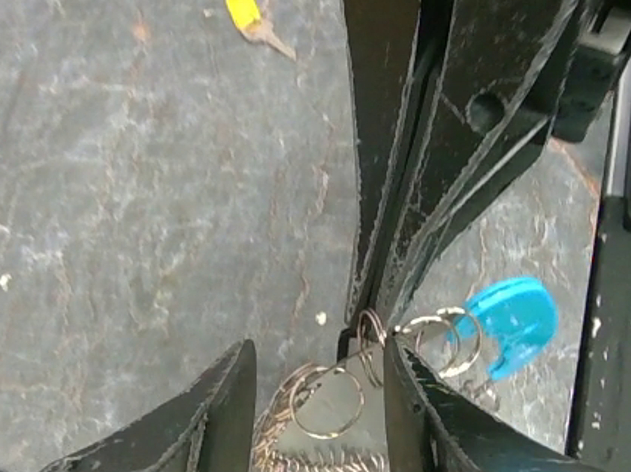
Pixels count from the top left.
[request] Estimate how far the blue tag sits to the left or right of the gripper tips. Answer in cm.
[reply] 6.2cm to the right
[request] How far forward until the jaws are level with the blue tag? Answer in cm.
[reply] approximately 2.9cm
